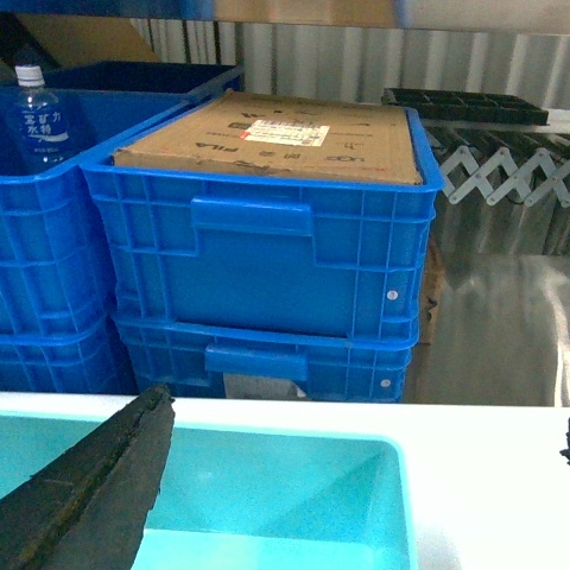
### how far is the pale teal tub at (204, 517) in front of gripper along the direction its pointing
12.9 centimetres

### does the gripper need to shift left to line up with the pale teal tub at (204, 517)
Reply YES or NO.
YES

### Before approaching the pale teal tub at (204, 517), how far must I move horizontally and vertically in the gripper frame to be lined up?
left by 9.4 centimetres, down by 22.6 centimetres

